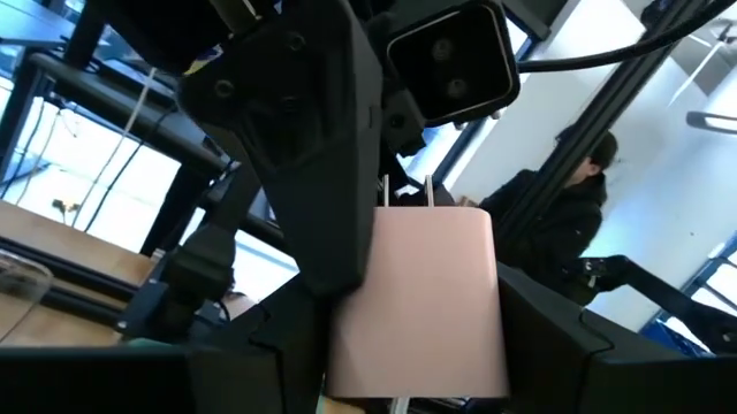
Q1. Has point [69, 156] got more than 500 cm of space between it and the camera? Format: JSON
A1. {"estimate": false}

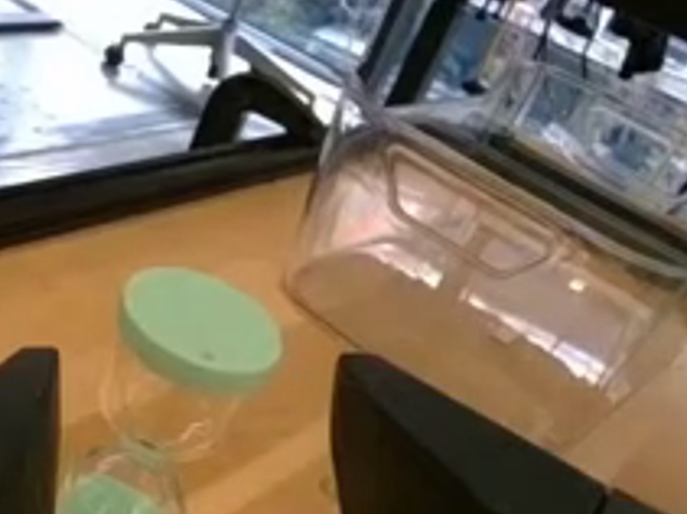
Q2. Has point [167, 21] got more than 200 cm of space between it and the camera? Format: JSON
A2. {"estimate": true}

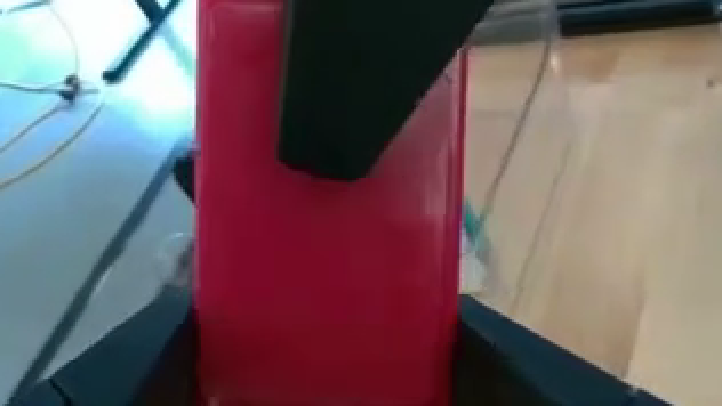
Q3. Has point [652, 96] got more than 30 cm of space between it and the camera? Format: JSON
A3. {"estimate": true}

